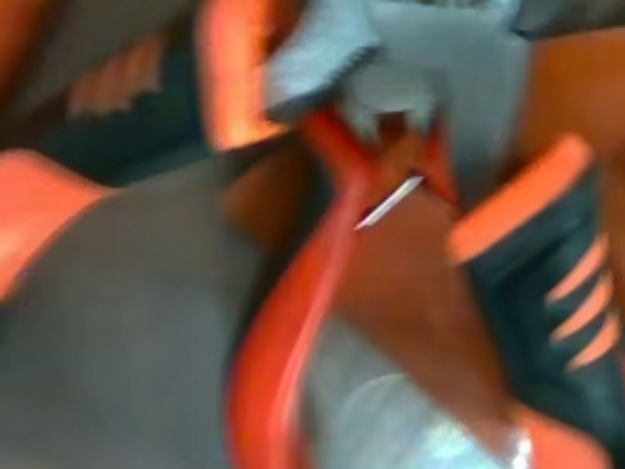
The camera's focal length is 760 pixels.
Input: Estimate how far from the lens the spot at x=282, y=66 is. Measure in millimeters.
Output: Somewhere near 82 millimeters.
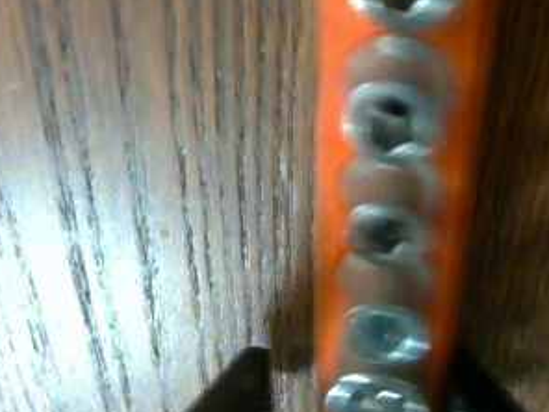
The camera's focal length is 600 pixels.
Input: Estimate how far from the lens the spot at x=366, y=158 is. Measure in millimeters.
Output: Somewhere near 67 millimeters.
